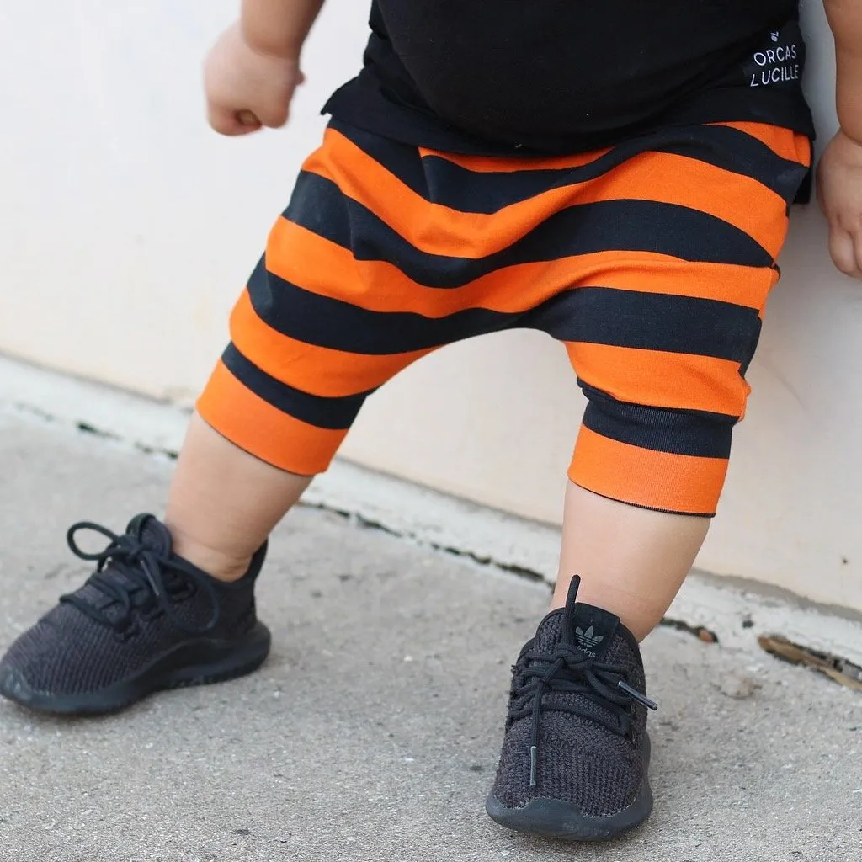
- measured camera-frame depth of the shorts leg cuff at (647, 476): 87.8 centimetres.
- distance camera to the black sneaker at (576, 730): 86.3 centimetres.
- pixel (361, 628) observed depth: 108.9 centimetres.
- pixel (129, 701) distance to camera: 97.6 centimetres.
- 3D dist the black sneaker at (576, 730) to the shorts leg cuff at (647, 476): 11.9 centimetres.
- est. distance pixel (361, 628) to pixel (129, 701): 16.2 centimetres.
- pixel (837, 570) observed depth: 103.4 centimetres.
